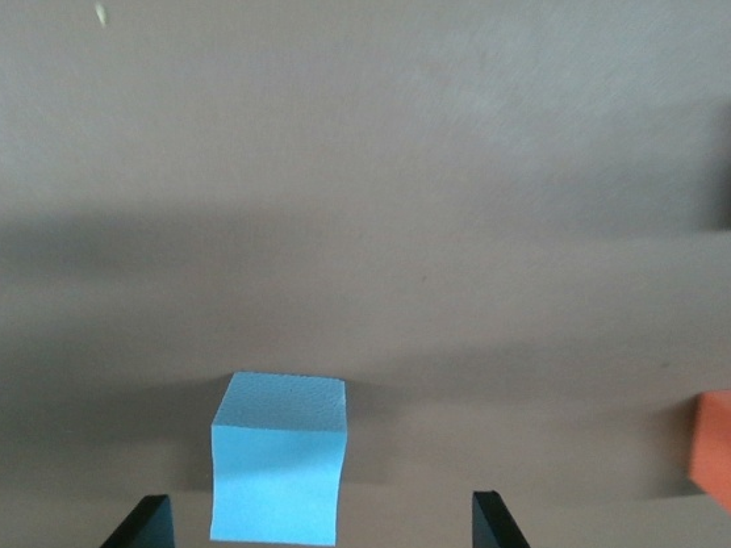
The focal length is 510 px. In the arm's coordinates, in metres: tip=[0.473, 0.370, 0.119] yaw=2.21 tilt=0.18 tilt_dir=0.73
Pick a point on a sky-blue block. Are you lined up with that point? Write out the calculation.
Sky-blue block: at (279, 430)
Spot straight below the gripper: (331, 364)
Offset right in the image: about -0.021 m
Offset up in the image: about -0.005 m
Image right, in the arm's axes = (cos(yaw), sin(yaw)) = (cos(2.21), sin(2.21)) = (-0.597, 0.803)
Image up, in the arm's axes = (-sin(yaw), cos(yaw)) = (-0.803, -0.597)
Move = offset right * image right + offset up * image up = -0.021 * (-0.597, 0.803) + (-0.005) * (-0.803, -0.597) = (0.017, -0.014) m
Target = tip + move = (0.473, 0.370) + (0.017, -0.014) = (0.490, 0.356) m
Length of the move = sqrt(0.017^2 + (-0.014)^2) = 0.022 m
Lined up (within 0.02 m)? 0.022 >= 0.02, so no
